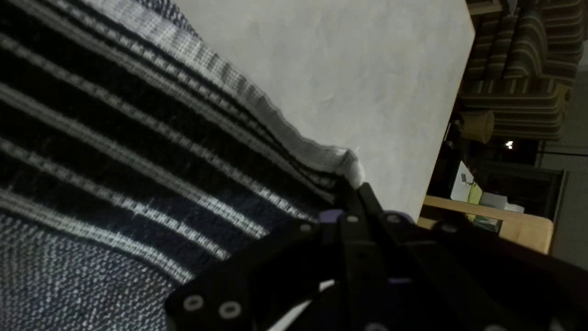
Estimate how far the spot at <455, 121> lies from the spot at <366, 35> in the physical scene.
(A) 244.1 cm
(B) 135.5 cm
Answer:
(A)
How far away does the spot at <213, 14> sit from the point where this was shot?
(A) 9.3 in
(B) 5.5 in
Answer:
(A)
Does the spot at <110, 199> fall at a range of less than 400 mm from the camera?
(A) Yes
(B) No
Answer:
(A)
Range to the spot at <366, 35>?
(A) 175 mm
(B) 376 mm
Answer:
(B)
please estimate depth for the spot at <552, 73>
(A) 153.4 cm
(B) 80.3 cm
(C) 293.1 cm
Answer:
(C)
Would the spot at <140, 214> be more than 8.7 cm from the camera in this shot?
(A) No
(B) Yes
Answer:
(B)
